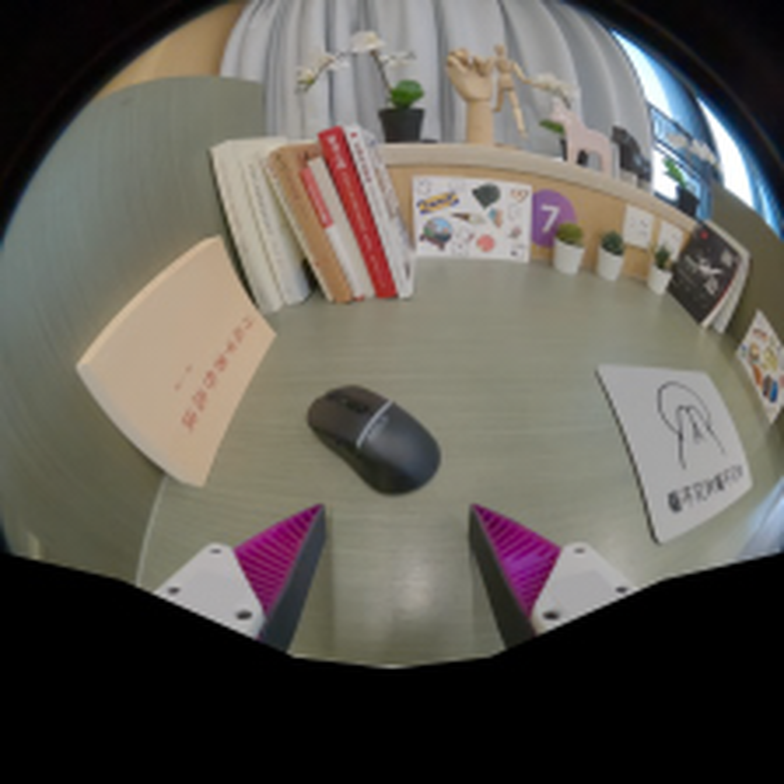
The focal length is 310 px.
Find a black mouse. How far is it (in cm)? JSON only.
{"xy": [383, 442], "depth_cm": 20.0}
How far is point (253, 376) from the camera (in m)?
0.310
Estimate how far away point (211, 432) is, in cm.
24.2
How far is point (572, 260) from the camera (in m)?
0.430
